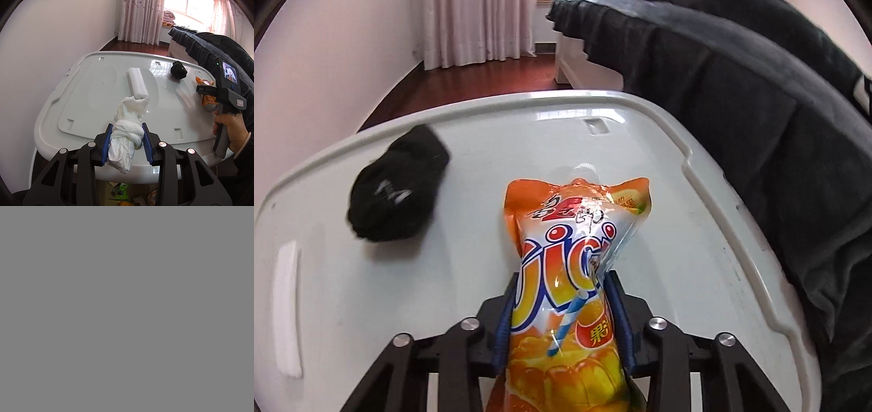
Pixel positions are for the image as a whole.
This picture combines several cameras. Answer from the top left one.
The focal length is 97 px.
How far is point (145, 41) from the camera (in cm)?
160.9
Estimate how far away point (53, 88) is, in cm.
46.3
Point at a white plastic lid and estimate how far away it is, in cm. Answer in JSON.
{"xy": [76, 98], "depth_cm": 21.9}
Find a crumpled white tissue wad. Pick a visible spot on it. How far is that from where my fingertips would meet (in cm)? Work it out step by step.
Where the fingertips would meet: pixel (127, 128), depth ≈ 13.1 cm
Crumpled white tissue wad: pixel (127, 126), depth ≈ 9.5 cm
Ahead = object depth - fingertip depth = 9.5 - 13.1 = -3.6 cm
Right of the fingertips ≈ 0.0 cm
Down from the fingertips ≈ -1.1 cm
Straight-line distance = √(ahead² + right² + down²) = √((-3.6)² + 0.0² + (-1.1)²) = 3.8 cm
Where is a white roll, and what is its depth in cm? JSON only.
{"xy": [138, 84], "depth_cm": 24.3}
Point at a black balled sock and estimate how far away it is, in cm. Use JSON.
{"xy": [178, 72], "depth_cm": 25.0}
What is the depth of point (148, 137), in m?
0.09
